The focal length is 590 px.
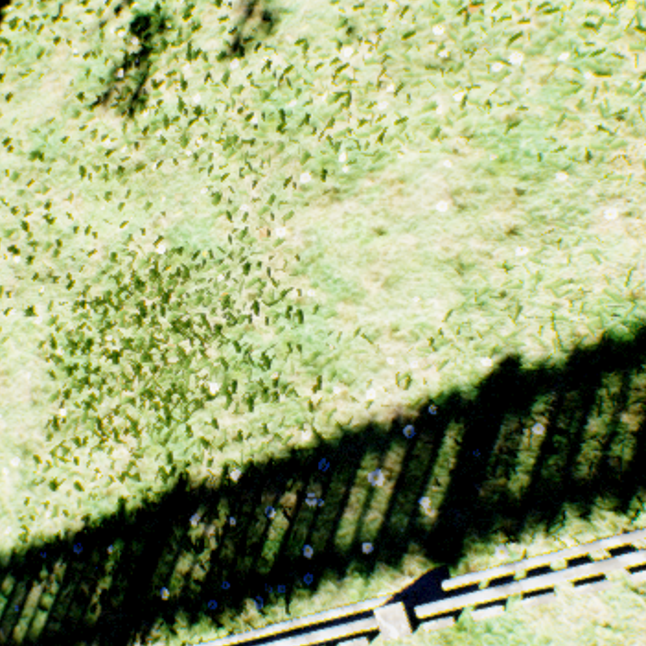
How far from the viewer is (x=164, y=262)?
16.3ft

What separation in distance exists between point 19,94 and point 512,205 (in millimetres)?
5481

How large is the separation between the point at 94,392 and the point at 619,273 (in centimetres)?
404

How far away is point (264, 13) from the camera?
5356 mm

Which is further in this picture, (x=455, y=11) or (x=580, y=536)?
(x=455, y=11)

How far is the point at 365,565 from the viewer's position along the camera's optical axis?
3948mm

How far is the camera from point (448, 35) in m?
4.69

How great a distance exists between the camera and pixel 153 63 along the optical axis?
567cm

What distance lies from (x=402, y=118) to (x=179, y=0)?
2945 mm

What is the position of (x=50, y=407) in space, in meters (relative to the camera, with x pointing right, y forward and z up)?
(-2.47, 5.05, -0.76)

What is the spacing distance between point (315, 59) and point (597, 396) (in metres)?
3.42

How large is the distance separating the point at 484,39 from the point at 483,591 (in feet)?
12.6

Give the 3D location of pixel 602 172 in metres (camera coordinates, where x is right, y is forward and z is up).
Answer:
(1.78, 4.10, 0.99)

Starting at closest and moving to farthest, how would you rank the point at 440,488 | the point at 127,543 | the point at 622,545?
the point at 622,545 < the point at 440,488 < the point at 127,543

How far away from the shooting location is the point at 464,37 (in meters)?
4.61

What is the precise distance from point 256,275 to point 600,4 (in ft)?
10.2

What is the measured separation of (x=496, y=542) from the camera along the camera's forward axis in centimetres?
376

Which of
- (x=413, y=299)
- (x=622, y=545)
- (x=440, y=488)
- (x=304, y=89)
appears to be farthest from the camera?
(x=304, y=89)

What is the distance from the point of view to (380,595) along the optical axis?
3.59m

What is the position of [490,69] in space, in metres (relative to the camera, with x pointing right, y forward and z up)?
(1.21, 4.51, 1.89)

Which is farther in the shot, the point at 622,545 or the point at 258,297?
the point at 258,297

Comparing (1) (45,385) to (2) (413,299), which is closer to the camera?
(2) (413,299)

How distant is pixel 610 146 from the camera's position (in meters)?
4.08
